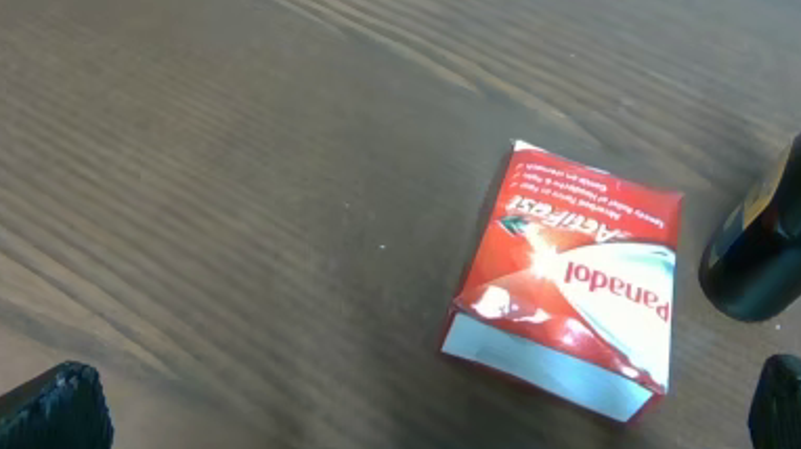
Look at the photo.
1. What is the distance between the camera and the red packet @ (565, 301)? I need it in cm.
22.1 centimeters
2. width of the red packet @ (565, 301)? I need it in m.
0.068 meters
